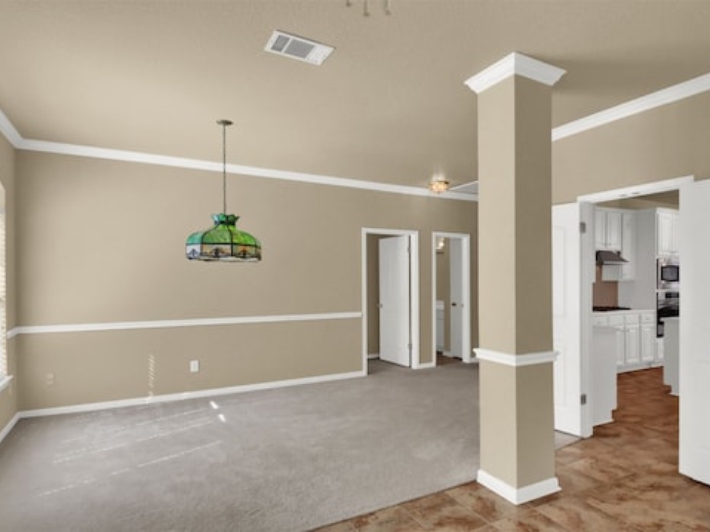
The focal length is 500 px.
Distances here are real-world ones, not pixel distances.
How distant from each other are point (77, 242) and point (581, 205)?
4.84 metres

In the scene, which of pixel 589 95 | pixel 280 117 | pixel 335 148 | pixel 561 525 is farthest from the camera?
pixel 335 148

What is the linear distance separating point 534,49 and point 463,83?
61 cm

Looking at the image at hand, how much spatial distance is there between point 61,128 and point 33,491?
297 cm

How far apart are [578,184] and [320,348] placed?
3.78m

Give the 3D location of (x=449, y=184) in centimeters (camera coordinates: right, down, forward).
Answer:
(134, -114, 691)

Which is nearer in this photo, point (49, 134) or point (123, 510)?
point (123, 510)

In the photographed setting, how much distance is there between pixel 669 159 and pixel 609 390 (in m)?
2.20

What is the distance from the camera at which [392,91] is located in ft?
11.6

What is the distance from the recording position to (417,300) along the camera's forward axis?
23.9 feet

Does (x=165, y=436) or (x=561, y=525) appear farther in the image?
(x=165, y=436)

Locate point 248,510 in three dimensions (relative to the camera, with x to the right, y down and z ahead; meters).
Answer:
(-0.63, 1.45, 3.04)

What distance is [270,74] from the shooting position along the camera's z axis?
334 cm

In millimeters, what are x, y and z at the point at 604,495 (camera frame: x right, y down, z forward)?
(1561, 1440, 3014)

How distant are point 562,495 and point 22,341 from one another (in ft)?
16.3

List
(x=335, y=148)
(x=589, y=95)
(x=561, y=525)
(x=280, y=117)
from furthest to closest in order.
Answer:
1. (x=335, y=148)
2. (x=280, y=117)
3. (x=589, y=95)
4. (x=561, y=525)

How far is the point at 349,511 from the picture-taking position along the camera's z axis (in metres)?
2.97

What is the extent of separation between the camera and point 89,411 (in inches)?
209

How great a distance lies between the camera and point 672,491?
302cm

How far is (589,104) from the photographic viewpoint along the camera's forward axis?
361 cm

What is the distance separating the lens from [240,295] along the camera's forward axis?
237 inches

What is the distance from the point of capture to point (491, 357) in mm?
3161

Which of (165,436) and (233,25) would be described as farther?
(165,436)
